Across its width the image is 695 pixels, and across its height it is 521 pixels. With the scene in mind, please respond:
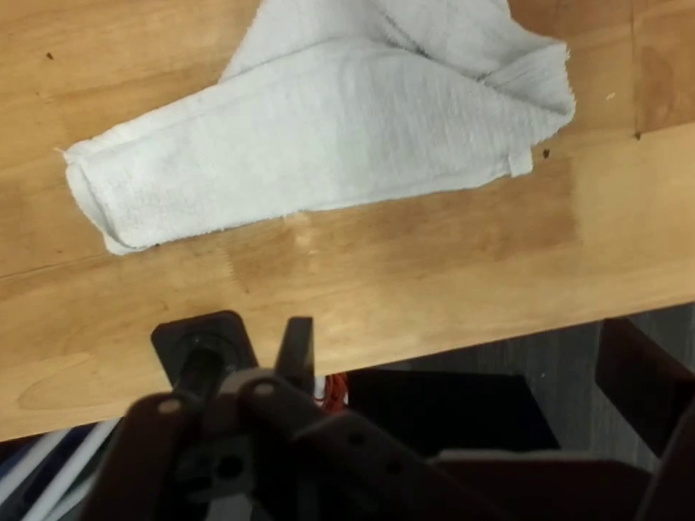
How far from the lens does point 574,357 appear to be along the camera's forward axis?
120.2 cm

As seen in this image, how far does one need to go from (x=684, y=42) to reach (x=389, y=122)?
20.2cm

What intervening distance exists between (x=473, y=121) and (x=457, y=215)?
69 millimetres

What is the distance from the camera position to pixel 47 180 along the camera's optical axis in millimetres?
392

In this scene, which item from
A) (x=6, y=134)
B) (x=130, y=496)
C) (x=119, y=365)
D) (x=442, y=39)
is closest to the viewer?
(x=130, y=496)

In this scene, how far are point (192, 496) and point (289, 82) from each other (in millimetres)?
296

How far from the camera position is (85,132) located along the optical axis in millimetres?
379

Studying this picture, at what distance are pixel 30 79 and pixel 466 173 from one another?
30.8cm

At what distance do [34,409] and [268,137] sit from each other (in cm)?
32.4

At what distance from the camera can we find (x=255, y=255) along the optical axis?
1.352 feet

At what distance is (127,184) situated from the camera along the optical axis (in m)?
0.38

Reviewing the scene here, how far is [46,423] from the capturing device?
1.561ft

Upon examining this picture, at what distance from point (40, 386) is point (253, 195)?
263mm

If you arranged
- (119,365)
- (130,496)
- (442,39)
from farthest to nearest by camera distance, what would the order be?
(119,365) > (442,39) > (130,496)

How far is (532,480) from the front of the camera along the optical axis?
90 millimetres

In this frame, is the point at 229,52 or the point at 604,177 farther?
the point at 604,177

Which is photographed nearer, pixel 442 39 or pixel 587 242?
pixel 442 39

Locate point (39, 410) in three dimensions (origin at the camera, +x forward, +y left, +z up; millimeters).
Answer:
(470, 270, -132)

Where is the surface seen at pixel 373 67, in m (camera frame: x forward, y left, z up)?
(0.358, -0.017, 0.130)

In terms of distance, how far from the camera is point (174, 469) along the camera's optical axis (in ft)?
0.30

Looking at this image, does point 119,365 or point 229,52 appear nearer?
point 229,52

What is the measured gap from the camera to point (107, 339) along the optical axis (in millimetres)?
442

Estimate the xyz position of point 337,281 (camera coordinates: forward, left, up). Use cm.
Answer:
(42.0, 0.8, -1.7)
